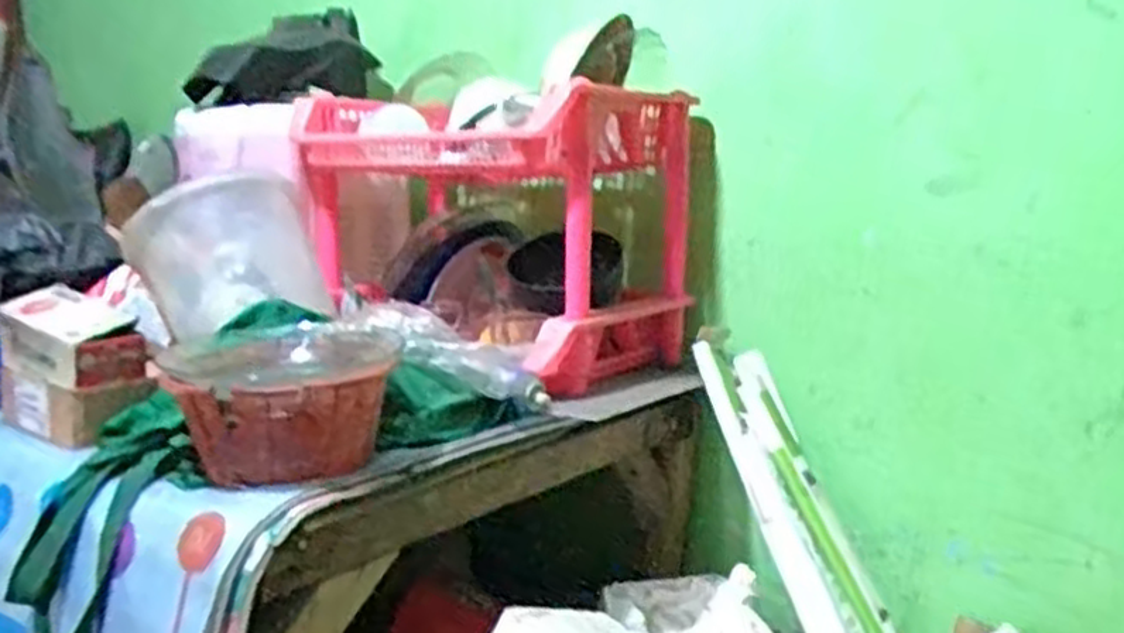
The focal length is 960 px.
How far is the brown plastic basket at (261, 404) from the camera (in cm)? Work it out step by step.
Edge pixels: (156, 379), (400, 351)
Physical size ≈ 22.4 cm
Size in pixels = √((400 − 156)² + (379 − 351)²) = 246 px
Distance from the camera = focal length × physical size ÷ size in pixels = 960 × 22.4 ÷ 246 = 87.4 cm
